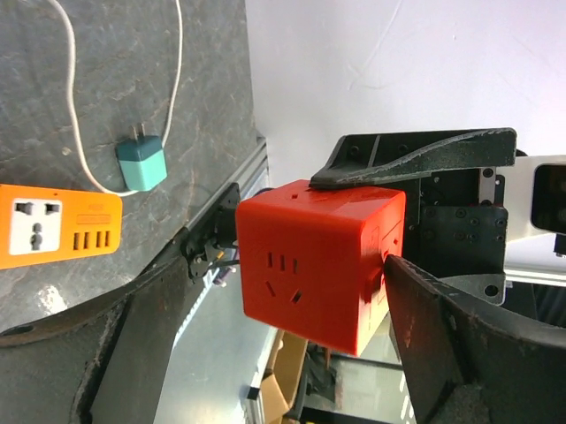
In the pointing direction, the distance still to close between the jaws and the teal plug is 17 centimeters.
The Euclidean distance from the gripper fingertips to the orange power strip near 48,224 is 17 centimeters.
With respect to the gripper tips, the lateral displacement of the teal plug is 13 centimeters to the left.
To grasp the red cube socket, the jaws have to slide right.
